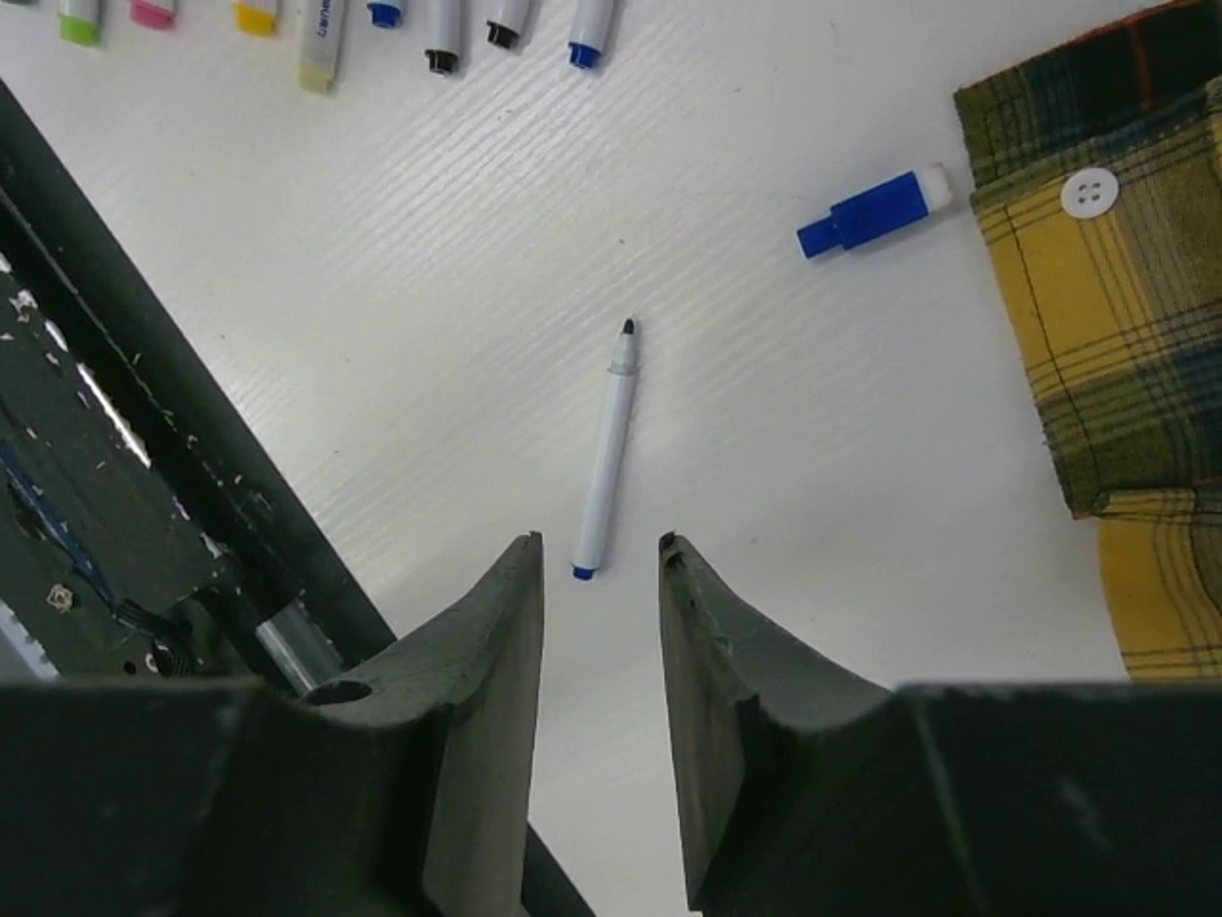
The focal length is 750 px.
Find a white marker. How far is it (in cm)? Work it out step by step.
Pixel: (621, 377)
Endpoints: (583, 580), (633, 323)
Span in pixels = √((633 − 583)² + (580 − 323)²) = 262 px
Real span ≈ 8.8 cm
Distance = focal length × real span ÷ span in pixels = 750 × 8.8 ÷ 262 = 25.2 cm
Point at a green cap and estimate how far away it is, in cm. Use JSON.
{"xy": [86, 33], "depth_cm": 25.2}
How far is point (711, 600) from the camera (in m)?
0.106
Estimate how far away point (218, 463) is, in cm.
30.0
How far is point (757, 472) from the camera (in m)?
0.235
